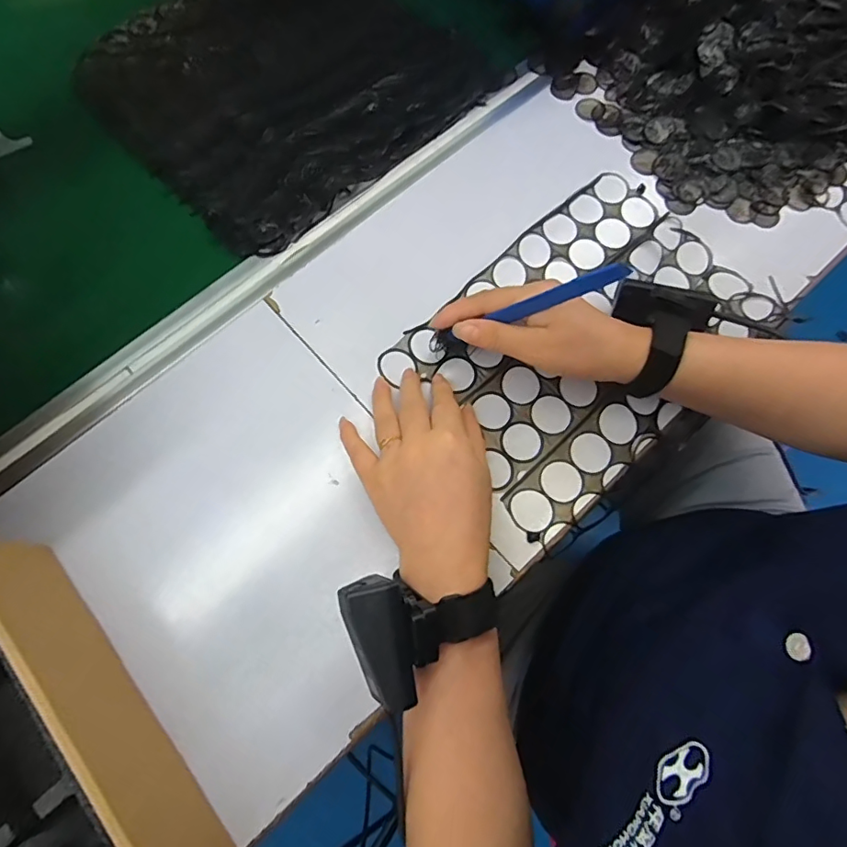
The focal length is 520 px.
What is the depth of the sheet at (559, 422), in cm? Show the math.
Endpoints: (493, 547), (787, 306)
Physical span ≈ 31.1 cm
Span in the image = √((787 − 493)² + (547 − 306)²) = 380 px
Depth = focal length × physical span / span in the image = 520 × 31.1 / 380 = 42.6 cm
